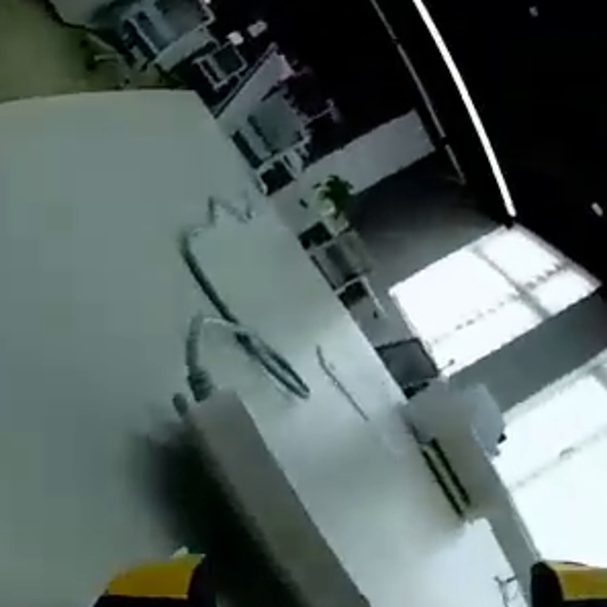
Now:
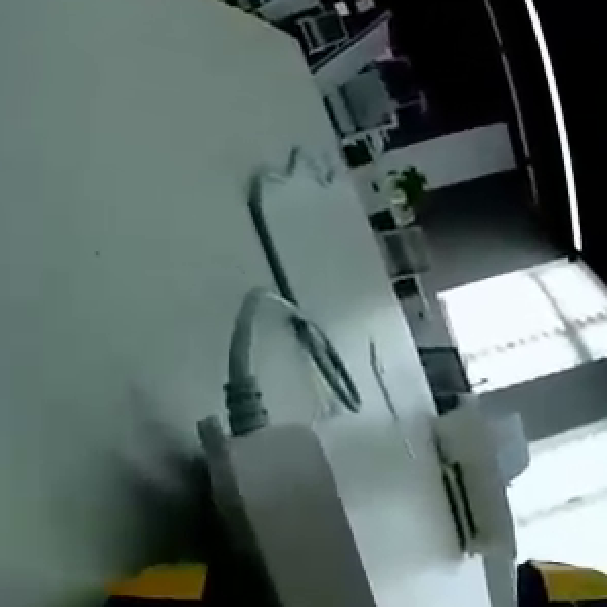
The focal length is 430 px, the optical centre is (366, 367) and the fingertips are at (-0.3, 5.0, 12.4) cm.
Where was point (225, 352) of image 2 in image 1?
[182, 358]
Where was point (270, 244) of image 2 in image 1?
[207, 282]
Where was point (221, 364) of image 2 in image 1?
[180, 365]
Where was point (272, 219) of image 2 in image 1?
[204, 262]
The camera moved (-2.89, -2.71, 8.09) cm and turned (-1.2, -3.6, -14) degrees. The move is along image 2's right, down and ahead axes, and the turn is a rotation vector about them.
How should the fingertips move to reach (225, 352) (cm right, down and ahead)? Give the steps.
In image 1: (182, 358)
Lens distortion: too large to triangulate
Depth ≈ 18.4 cm
Right of the camera ≈ -6.2 cm
Down from the camera ≈ -0.7 cm
Offset = (right, down, depth) - fingertips = (-6.2, -0.7, 18.4) - (-0.3, 5.0, 12.4) = (-5.9, -5.7, 6.0) cm
Between the fingers? no
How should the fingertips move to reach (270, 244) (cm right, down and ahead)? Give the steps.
In image 1: (207, 282)
Lens distortion: small
Without the rotation = (207, 282) rotated by (1.2, 3.6, 14) degrees = (262, 242)
Shift in x = 262 - 270 = -8 px, too small to triangulate
Depth ≈ 26.9 cm
Right of the camera ≈ -6.3 cm
Down from the camera ≈ -8.1 cm
Offset = (right, down, depth) - fingertips = (-6.3, -8.1, 26.9) - (-0.3, 5.0, 12.4) = (-6.0, -13.1, 14.5) cm
Between the fingers? no
